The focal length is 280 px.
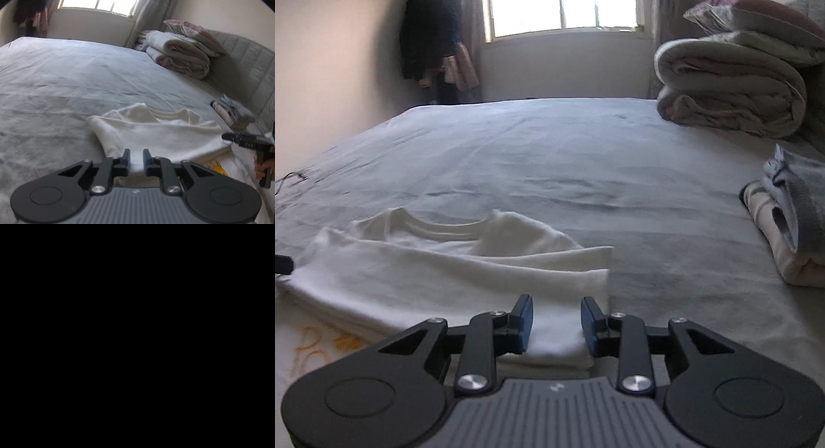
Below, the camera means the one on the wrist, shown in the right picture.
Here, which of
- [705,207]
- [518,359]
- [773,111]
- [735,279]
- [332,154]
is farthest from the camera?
[332,154]

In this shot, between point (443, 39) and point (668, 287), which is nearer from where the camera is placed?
point (668, 287)

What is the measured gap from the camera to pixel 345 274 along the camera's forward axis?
215 mm

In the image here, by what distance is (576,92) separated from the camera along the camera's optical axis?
2.10m

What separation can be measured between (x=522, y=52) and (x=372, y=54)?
126.1cm

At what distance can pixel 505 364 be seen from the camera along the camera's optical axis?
137mm

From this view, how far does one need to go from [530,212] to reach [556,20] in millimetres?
2365

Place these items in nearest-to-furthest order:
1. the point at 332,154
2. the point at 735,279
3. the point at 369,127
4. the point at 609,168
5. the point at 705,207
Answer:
the point at 735,279 → the point at 705,207 → the point at 609,168 → the point at 332,154 → the point at 369,127

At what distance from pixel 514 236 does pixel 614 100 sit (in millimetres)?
1000

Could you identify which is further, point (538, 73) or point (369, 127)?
point (538, 73)

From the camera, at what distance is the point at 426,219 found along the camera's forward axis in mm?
315

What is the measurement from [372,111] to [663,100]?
208.5 cm

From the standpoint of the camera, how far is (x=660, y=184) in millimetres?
348

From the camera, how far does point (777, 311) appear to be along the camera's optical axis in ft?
0.50

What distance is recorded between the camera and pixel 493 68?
217.1cm

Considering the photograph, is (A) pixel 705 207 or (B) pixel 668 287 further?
(A) pixel 705 207

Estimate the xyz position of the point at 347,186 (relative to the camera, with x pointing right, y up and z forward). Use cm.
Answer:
(-42.6, 8.4, 47.5)

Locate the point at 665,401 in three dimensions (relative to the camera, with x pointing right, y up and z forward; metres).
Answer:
(0.024, -0.038, 0.047)

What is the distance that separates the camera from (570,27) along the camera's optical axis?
1929 mm

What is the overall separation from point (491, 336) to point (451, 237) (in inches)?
8.34

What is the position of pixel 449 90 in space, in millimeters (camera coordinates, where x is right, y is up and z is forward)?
(-891, 1183, 2179)

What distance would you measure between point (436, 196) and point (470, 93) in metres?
2.21

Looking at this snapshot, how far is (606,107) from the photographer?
92.0cm
